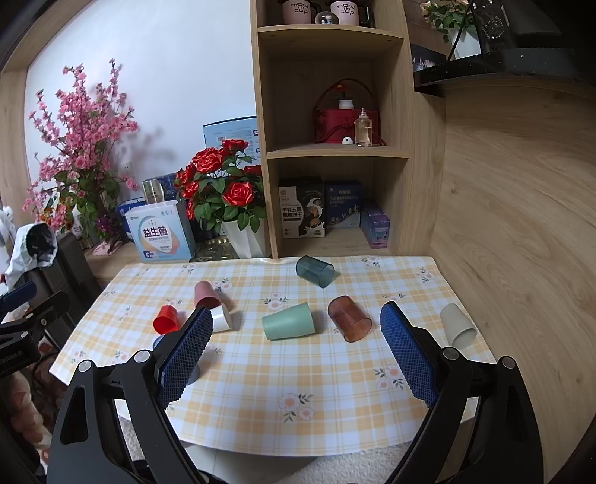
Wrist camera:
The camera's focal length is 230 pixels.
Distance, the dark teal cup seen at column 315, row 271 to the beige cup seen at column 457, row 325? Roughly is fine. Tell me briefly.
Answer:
About 40 centimeters.
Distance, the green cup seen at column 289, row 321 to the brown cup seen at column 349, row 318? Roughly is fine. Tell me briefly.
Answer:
About 13 centimeters.
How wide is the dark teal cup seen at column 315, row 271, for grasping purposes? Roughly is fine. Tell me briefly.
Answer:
Best guess: 7 centimeters.
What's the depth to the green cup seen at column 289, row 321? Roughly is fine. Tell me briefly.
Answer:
The depth is 47 centimeters.
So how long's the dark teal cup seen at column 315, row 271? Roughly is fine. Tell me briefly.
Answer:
I make the dark teal cup seen at column 315, row 271 about 12 centimeters.
